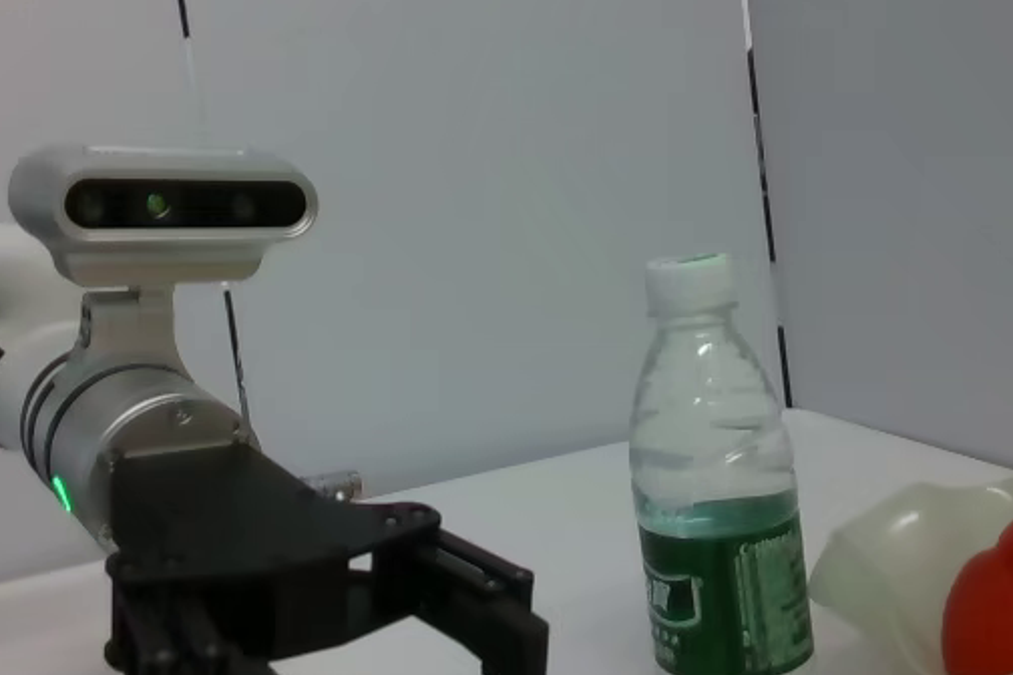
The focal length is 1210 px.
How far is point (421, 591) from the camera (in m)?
0.333
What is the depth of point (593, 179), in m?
0.888
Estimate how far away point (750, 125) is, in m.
0.916
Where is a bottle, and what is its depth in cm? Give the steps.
Position in the image: (712, 465)
Edge pixels: (635, 508), (795, 490)
Size in the image = √((795 − 635)² + (508 − 490)²) = 161 px
Actual size ≈ 5.7 cm
Depth = focal length × actual size / size in the image = 1210 × 5.7 / 161 = 42.8 cm
